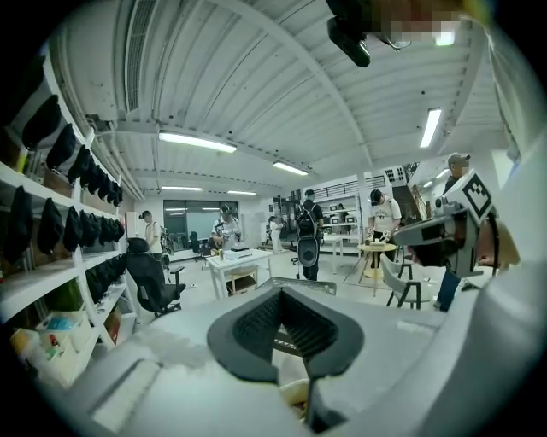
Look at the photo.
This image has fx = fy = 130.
Which is closer: the spot at pixel (211, 285), the spot at pixel (206, 171)? The spot at pixel (211, 285)
Which is closer: the spot at pixel (359, 138), the spot at pixel (241, 160)? The spot at pixel (359, 138)
Which is closer: the spot at pixel (254, 131), the spot at pixel (334, 215)? The spot at pixel (254, 131)
What's the camera depth reading for the spot at pixel (347, 165)? No need to be exact. 342 cm
